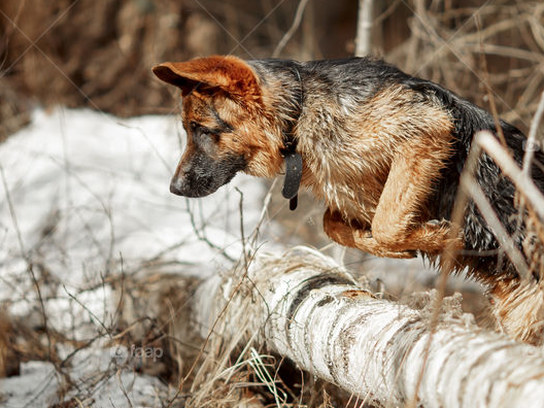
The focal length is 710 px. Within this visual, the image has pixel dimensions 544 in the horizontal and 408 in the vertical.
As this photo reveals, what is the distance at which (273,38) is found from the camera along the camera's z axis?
10.0 metres

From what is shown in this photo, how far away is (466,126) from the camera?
3.82 metres

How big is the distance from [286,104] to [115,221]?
381 cm

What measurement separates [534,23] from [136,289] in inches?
155

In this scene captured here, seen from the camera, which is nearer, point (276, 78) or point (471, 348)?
point (471, 348)

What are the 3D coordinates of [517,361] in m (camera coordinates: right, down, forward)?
(0.86, 0.55, 2.46)

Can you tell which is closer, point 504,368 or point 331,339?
point 504,368

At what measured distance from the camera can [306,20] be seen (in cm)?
926

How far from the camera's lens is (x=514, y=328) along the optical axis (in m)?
3.45

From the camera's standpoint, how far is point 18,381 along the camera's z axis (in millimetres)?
4826

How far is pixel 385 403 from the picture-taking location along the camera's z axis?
3.05 meters

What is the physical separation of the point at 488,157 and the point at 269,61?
1408 millimetres

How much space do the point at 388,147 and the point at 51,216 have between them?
163 inches

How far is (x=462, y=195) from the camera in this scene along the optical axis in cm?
214

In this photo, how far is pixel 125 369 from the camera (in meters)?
4.72

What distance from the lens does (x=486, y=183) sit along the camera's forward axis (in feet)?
12.1

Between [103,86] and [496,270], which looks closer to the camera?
[496,270]

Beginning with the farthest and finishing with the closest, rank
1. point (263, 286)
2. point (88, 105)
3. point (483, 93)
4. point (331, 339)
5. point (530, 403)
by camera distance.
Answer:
point (88, 105) → point (483, 93) → point (263, 286) → point (331, 339) → point (530, 403)

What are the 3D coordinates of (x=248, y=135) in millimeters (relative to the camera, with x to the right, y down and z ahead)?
(-127, -383, 3987)

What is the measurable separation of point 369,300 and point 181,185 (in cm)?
122

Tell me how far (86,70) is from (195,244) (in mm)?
4356

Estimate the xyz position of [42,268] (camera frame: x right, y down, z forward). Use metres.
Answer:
(-1.63, 0.46, 5.28)

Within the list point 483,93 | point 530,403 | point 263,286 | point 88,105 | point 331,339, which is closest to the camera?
point 530,403
